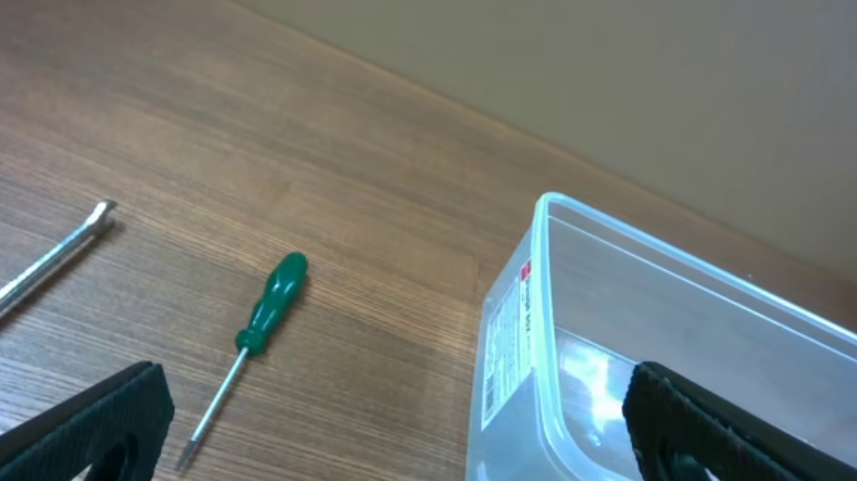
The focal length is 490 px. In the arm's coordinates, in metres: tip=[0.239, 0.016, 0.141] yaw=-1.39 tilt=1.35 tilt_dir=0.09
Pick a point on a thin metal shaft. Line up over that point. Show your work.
Thin metal shaft: at (243, 353)
Going straight down, the gripper lands: below the picture
Gap right in the picture ~ -0.027 m
Gap up in the picture ~ 0.093 m
Picture right, in the arm's axes = (cos(yaw), sin(yaw)) = (cos(-1.39), sin(-1.39)) = (0.180, -0.984)
Picture up, in the arm's axes = (-sin(yaw), cos(yaw)) = (0.984, 0.180)
Move = gap right * picture right + gap up * picture up = -0.027 * (0.180, -0.984) + 0.093 * (0.984, 0.180) = (0.087, 0.043) m
New position = tip + move = (0.239, 0.016) + (0.087, 0.043) = (0.326, 0.059) m
Distance to move = sqrt(0.087**2 + 0.043**2) = 0.097 m
Lined up already (within 0.02 m)? 0.097 >= 0.02, so no
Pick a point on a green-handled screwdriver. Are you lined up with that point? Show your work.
Green-handled screwdriver: at (286, 279)
Going straight down, the gripper lands: below the picture
Gap right in the picture ~ -0.015 m
Gap up in the picture ~ 0.144 m
Picture right, in the arm's axes = (cos(yaw), sin(yaw)) = (cos(-1.39), sin(-1.39)) = (0.180, -0.984)
Picture up, in the arm's axes = (-sin(yaw), cos(yaw)) = (0.984, 0.180)
Move = gap right * picture right + gap up * picture up = -0.015 * (0.180, -0.984) + 0.144 * (0.984, 0.180) = (0.139, 0.041) m
New position = tip + move = (0.239, 0.016) + (0.139, 0.041) = (0.378, 0.057) m
Distance to move = sqrt(0.139**2 + 0.041**2) = 0.145 m
Lined up (within 0.02 m)? 0.145 >= 0.02, so no
